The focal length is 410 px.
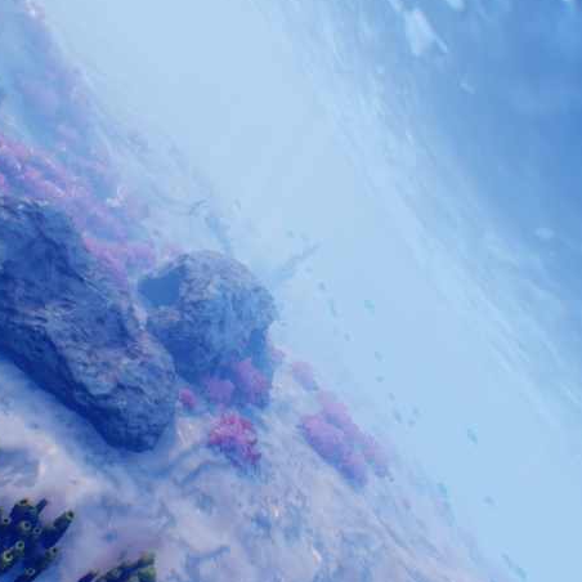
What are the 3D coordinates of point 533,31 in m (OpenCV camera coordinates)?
(6.60, -7.09, 12.71)

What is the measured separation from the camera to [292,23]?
35928mm

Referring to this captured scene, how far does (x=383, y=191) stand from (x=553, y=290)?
84.5 ft

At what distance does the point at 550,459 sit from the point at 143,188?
6141 centimetres

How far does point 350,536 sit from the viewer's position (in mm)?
9319

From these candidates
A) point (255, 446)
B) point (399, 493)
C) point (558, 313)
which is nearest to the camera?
point (255, 446)

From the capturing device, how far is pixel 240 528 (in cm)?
699

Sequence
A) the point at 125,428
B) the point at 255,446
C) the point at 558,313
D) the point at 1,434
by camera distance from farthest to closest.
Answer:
the point at 558,313 > the point at 255,446 > the point at 125,428 > the point at 1,434

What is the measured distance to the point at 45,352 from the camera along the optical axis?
5844 millimetres

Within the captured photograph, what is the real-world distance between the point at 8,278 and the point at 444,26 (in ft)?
56.3

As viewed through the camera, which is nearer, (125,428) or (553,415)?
(125,428)

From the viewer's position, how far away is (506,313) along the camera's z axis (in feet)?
106

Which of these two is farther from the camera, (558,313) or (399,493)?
(558,313)

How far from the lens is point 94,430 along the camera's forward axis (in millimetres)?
6172

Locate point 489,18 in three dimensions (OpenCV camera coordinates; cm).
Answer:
(598, -826, 1400)

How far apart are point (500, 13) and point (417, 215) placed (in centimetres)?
2549

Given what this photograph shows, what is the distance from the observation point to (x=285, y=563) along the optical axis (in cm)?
734

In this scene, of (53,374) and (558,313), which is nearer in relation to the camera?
(53,374)

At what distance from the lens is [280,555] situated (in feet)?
24.1

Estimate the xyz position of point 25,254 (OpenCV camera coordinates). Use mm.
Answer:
(-4217, -567, 6177)

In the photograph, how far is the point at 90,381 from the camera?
5.89m

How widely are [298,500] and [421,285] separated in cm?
5787

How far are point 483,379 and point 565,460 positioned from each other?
65.3 feet
